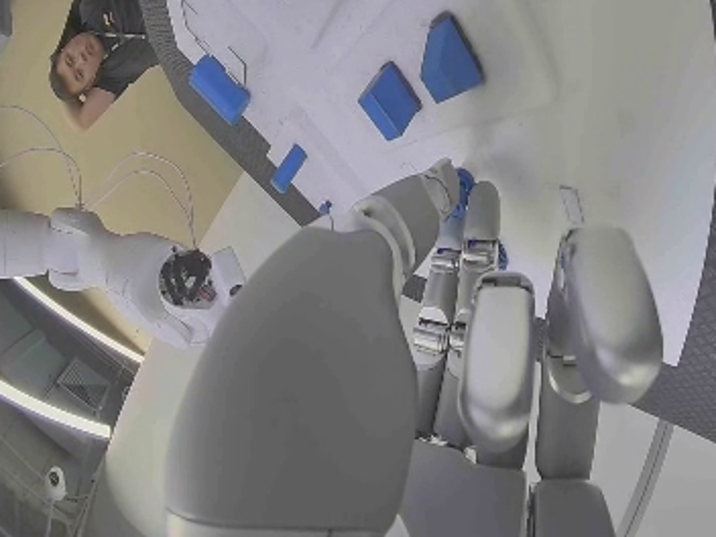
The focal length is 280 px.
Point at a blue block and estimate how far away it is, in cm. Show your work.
Location: (391, 102)
Edges: (373, 80), (408, 125)
Size in pixels = √((408 - 373)² + (125 - 80)²) = 57 px
Real size ≈ 2.1 cm
Depth = focal length · real size / size in pixels = 280 · 2.1 / 57 = 10.3 cm
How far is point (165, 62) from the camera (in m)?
0.351
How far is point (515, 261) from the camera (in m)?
0.174
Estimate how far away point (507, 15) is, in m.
0.064
